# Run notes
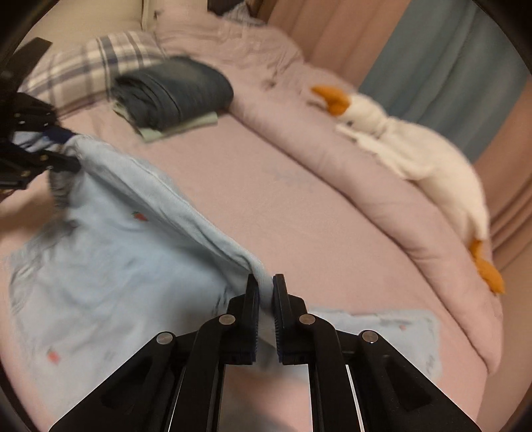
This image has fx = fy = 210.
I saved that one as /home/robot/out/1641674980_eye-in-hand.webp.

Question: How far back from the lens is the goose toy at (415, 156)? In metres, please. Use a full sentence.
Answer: The camera is separated from the goose toy at (415, 156) by 0.416 m.

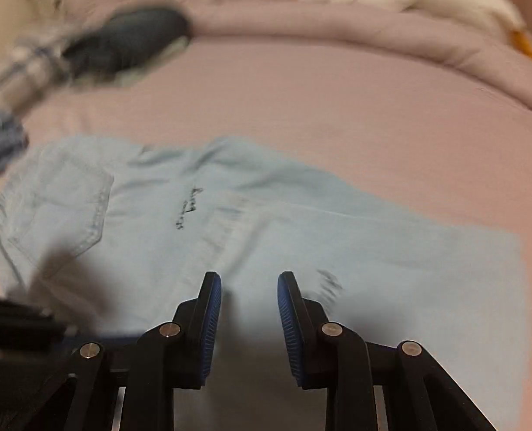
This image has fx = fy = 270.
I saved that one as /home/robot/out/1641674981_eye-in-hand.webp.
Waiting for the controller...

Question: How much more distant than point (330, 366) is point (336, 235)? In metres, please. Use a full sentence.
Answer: Point (336, 235) is more remote from the camera than point (330, 366) by 0.084 m.

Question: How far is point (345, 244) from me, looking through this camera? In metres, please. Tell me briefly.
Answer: The camera depth at point (345, 244) is 0.146 m.

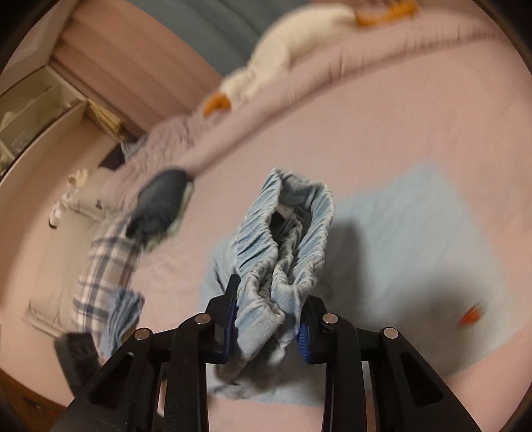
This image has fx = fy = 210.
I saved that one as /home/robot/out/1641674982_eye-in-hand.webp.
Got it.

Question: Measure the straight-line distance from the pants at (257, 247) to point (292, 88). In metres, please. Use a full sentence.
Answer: Going straight from the pants at (257, 247) to point (292, 88) covers 0.522 m.

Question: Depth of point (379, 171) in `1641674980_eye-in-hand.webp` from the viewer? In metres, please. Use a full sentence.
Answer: Looking through the camera, point (379, 171) in `1641674980_eye-in-hand.webp` is about 0.385 m away.

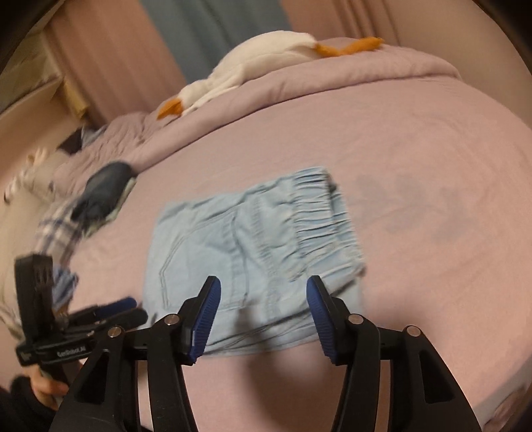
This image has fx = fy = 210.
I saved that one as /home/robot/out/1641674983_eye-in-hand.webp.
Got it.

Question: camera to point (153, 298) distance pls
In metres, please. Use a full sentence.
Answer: Relative to the camera, point (153, 298) sits at a depth of 0.191 m.

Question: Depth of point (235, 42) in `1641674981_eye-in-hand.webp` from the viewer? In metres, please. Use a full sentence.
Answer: The distance between the lens and point (235, 42) in `1641674981_eye-in-hand.webp` is 0.415 m.

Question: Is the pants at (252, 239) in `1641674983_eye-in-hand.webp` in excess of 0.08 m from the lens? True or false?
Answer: True

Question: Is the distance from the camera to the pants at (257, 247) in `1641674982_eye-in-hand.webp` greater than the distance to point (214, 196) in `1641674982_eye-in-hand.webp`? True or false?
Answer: False

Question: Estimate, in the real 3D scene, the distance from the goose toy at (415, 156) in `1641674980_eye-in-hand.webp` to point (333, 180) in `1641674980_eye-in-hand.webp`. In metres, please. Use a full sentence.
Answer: Going straight from the goose toy at (415, 156) in `1641674980_eye-in-hand.webp` to point (333, 180) in `1641674980_eye-in-hand.webp` covers 0.282 m.

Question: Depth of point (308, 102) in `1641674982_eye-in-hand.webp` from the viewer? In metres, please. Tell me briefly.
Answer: Point (308, 102) in `1641674982_eye-in-hand.webp` appears at a camera distance of 0.426 m.

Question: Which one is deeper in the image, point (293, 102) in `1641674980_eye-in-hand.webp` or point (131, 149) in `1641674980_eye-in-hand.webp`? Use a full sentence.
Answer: Of point (131, 149) in `1641674980_eye-in-hand.webp` and point (293, 102) in `1641674980_eye-in-hand.webp`, the one farther from the camera is point (293, 102) in `1641674980_eye-in-hand.webp`.

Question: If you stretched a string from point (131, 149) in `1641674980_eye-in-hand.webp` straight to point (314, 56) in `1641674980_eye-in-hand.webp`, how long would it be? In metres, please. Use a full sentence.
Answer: A straight line from point (131, 149) in `1641674980_eye-in-hand.webp` to point (314, 56) in `1641674980_eye-in-hand.webp` would be 0.958 m long.

